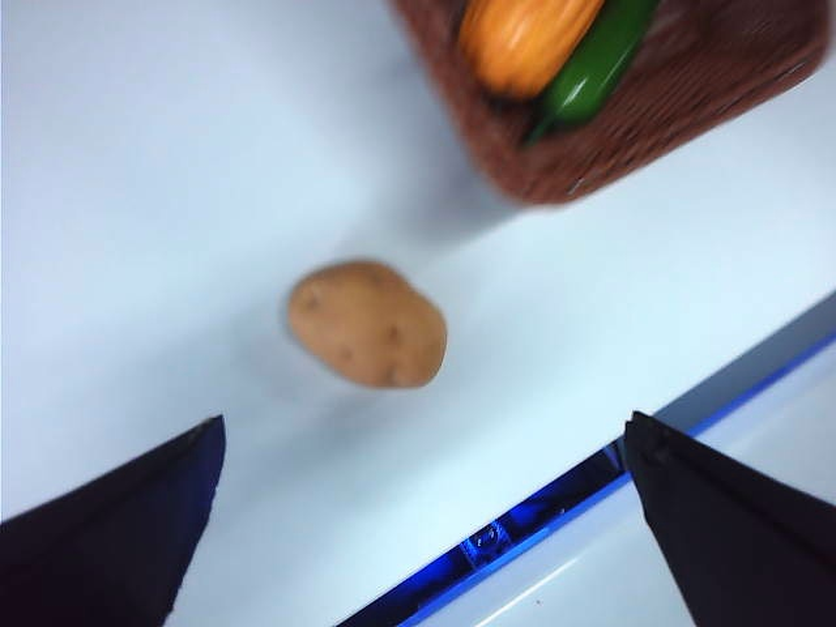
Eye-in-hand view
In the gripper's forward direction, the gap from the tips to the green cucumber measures 23.3 centimetres.
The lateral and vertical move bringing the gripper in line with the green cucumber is 8.1 centimetres to the right and 7.0 centimetres up.
